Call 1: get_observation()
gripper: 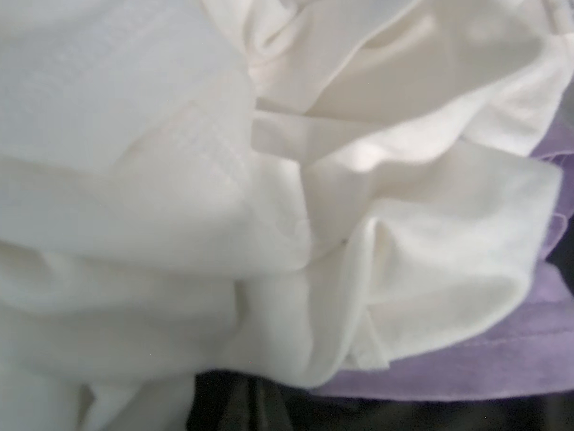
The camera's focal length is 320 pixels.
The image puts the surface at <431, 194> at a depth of 7.0 centimetres.
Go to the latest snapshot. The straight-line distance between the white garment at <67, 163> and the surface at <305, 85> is 5.6 centimetres.
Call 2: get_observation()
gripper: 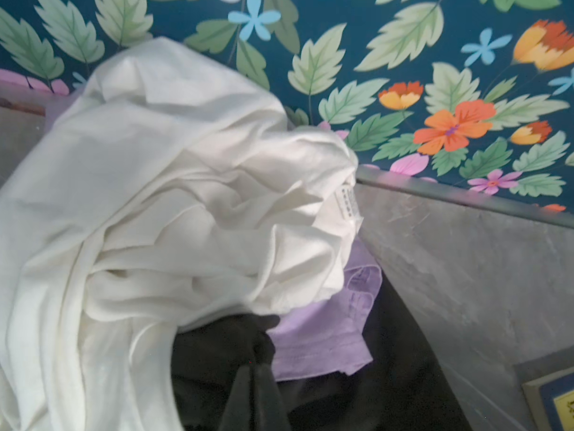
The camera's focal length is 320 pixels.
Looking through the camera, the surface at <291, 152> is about 24.0 centimetres away.
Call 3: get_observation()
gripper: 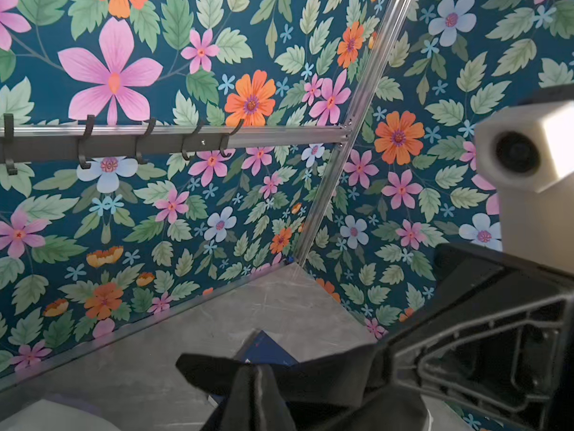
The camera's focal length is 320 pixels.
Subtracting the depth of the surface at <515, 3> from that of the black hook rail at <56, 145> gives -24.1 centimetres.
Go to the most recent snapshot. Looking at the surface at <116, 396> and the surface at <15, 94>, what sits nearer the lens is the surface at <15, 94>.
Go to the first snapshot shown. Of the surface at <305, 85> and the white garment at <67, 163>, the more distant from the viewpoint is the surface at <305, 85>.
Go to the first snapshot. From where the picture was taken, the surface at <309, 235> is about 7.8 centimetres away.
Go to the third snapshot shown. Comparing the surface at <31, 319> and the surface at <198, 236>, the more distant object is the surface at <198, 236>.
